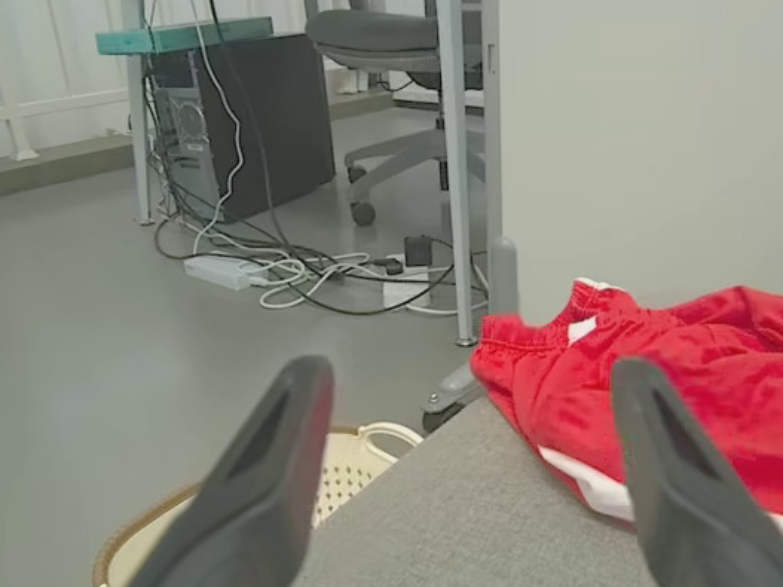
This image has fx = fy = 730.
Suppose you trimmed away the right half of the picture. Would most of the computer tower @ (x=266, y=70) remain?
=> Yes.
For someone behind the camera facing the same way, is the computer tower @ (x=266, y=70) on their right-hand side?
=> No.
